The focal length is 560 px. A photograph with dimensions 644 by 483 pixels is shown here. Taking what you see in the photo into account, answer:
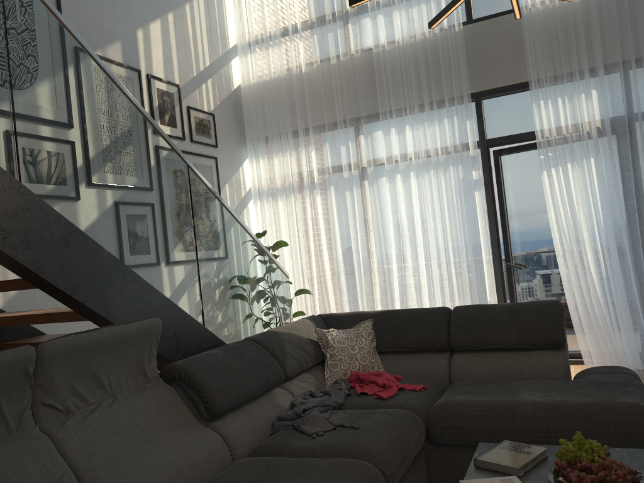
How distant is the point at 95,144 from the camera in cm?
249

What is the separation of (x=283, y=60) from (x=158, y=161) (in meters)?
3.09

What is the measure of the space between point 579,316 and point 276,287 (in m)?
2.40

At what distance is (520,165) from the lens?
16.9ft

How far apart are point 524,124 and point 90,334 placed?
4.18 meters

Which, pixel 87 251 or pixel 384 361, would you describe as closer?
pixel 87 251

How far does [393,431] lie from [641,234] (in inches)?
126

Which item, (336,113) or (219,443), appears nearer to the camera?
(219,443)

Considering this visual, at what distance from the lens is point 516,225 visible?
17.1ft

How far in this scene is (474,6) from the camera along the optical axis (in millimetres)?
5139

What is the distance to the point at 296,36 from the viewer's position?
18.5ft

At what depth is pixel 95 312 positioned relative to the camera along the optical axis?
234cm

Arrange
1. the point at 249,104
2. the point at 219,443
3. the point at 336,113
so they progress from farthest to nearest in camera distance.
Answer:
the point at 249,104 → the point at 336,113 → the point at 219,443

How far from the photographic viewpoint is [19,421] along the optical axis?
1.86m

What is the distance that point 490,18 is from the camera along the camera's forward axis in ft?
16.4

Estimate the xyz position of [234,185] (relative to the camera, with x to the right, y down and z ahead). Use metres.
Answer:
(-0.89, -0.56, 5.64)

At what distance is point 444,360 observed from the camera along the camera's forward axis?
11.0 ft

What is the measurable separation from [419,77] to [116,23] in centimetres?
264

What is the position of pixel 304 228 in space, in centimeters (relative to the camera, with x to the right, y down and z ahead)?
(-18, -13, 566)

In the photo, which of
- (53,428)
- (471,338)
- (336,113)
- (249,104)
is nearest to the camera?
(53,428)

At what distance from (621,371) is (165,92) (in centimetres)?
397

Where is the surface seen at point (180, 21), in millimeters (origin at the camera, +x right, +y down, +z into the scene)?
(-1298, -2011, 5104)

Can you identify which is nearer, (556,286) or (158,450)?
(158,450)
